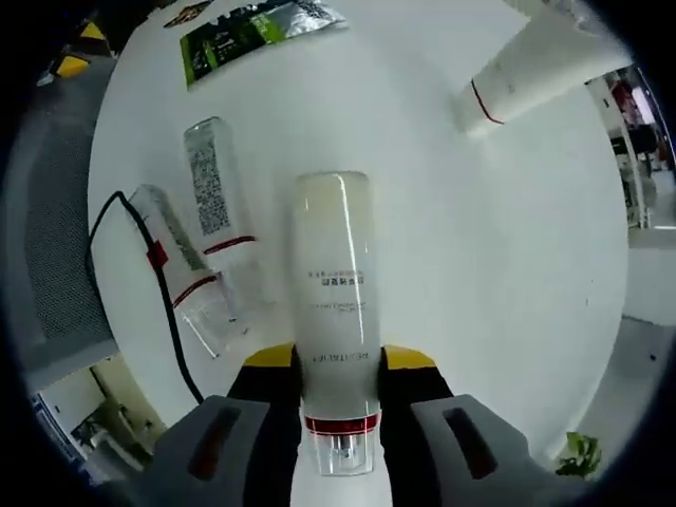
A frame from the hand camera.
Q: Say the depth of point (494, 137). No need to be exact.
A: 0.15 meters
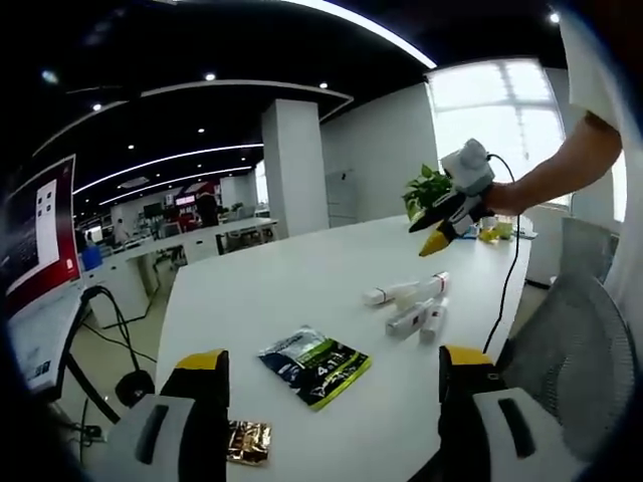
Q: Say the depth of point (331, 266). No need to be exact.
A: 0.71 meters
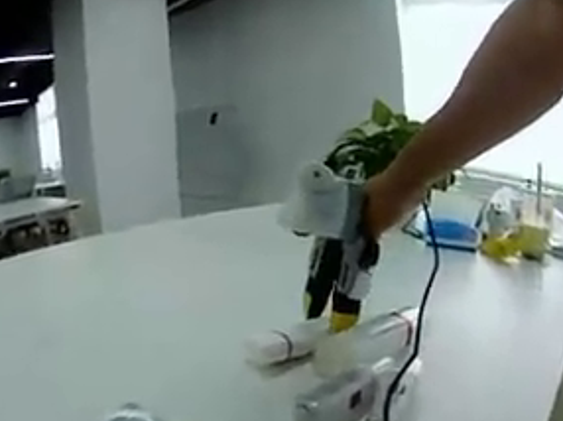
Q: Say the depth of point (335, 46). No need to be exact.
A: 2.86 meters
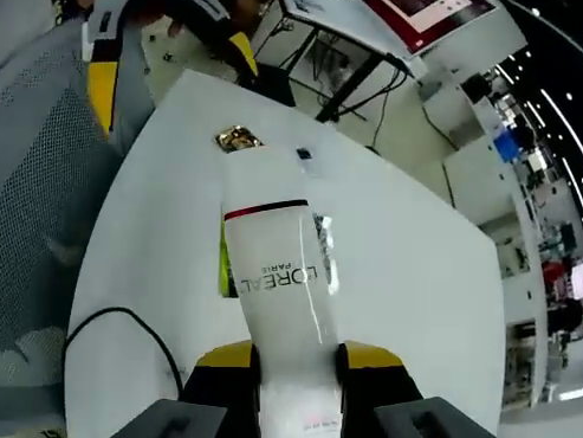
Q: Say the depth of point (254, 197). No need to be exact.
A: 0.11 meters
